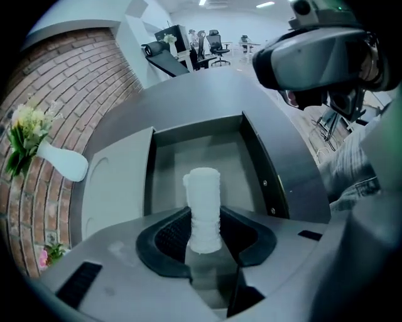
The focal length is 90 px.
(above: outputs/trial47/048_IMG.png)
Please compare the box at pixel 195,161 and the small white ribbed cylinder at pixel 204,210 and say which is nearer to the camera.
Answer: The small white ribbed cylinder.
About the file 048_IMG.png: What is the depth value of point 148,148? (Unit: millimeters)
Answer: 115 millimeters.
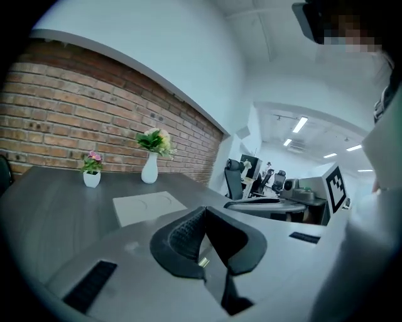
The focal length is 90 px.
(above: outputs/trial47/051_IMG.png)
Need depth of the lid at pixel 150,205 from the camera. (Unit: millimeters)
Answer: 299 millimeters.
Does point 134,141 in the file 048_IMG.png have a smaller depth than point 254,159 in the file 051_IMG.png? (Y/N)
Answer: Y.
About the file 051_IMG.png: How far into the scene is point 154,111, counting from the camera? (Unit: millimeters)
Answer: 604 millimeters.
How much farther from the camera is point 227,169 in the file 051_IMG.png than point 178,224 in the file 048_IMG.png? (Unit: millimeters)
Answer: 1231 millimeters.
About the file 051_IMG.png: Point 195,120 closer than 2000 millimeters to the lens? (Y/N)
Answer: Y.
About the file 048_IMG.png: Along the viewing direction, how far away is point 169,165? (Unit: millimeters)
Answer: 147 millimeters.
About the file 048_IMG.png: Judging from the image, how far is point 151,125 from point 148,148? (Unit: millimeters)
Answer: 136 millimeters.
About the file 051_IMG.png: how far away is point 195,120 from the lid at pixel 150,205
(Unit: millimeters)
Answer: 882 millimeters.
